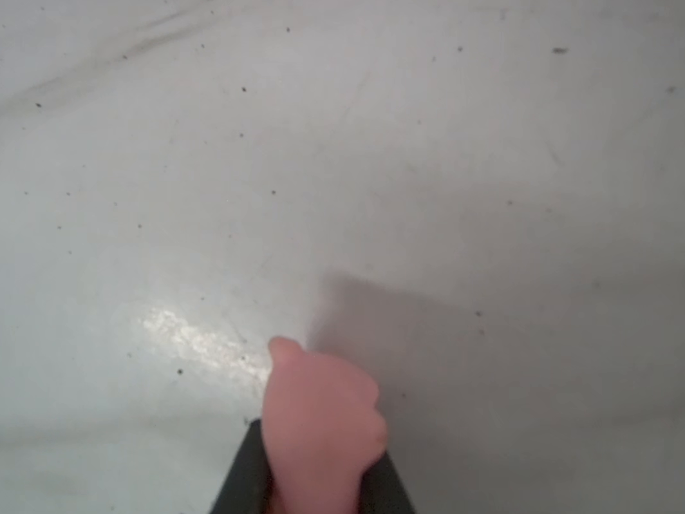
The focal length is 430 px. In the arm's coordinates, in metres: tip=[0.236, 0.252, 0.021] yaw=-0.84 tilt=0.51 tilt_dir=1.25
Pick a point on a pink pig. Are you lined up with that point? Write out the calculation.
Pink pig: at (326, 430)
Where the gripper would land: (303, 442)
Offset right in the image ≈ 0.008 m
Offset up in the image ≈ 0.012 m
Image right, in the arm's axes = (cos(yaw), sin(yaw)) = (cos(-0.84), sin(-0.84)) = (0.667, -0.745)
Image up, in the arm's axes = (-sin(yaw), cos(yaw)) = (0.745, 0.667)
Move = offset right × image right + offset up × image up = 0.008 × (0.667, -0.745) + 0.012 × (0.745, 0.667) = (0.014, 0.002) m
New position = tip + move = (0.236, 0.252) + (0.014, 0.002) = (0.250, 0.254) m
Length of the move = √(0.014² + 0.002²) = 0.014 m
Lined up (within 0.02 m)? 0.014 < 0.02, so yes
